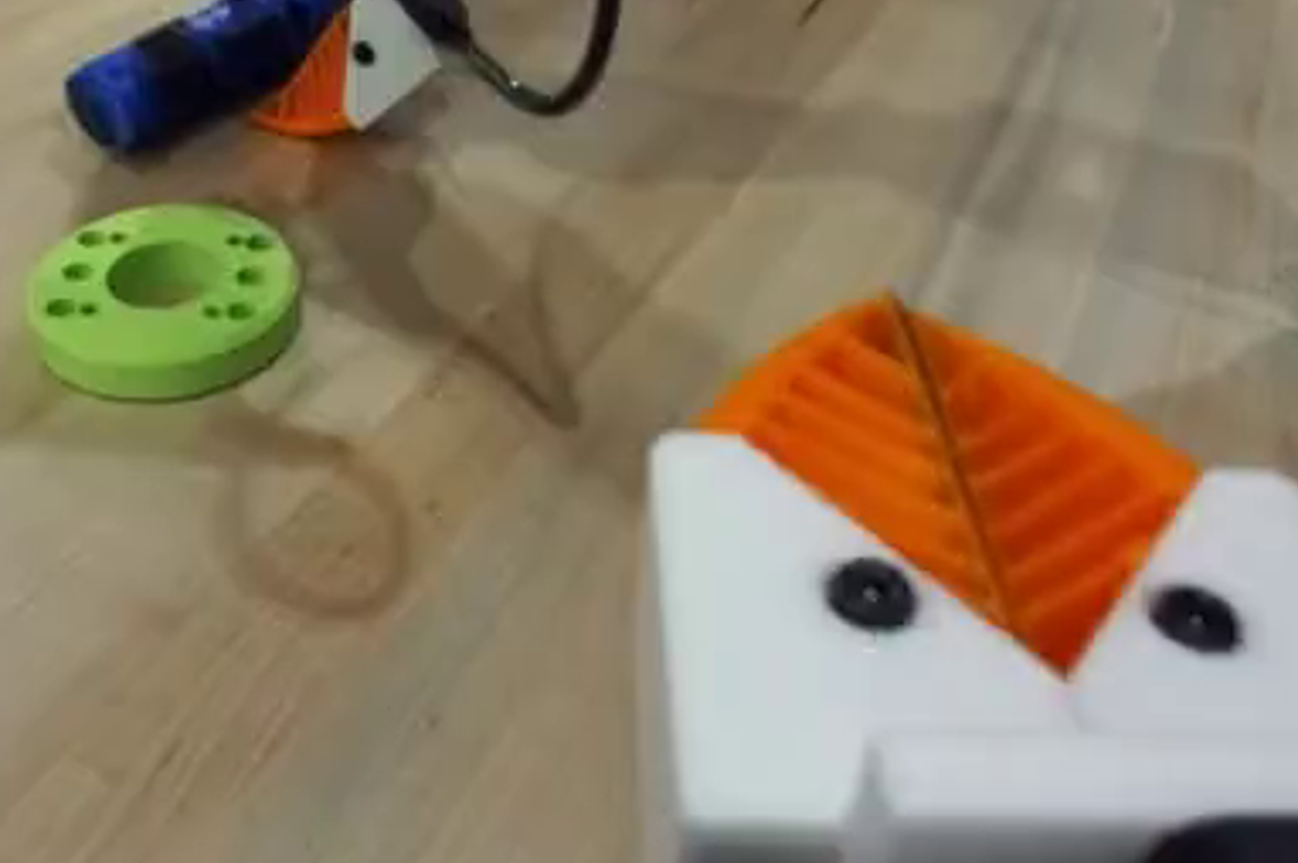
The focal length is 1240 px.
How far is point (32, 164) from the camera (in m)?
0.51
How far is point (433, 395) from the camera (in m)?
0.42
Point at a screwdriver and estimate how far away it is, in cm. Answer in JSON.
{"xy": [215, 49], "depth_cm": 52.6}
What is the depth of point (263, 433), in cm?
39.7
